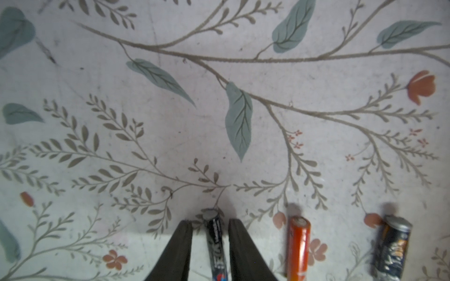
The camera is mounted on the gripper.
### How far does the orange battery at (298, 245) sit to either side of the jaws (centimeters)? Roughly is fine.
It comes to 5 cm right.

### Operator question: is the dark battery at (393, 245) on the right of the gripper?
Yes

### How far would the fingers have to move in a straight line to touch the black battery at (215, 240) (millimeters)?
About 7 mm.

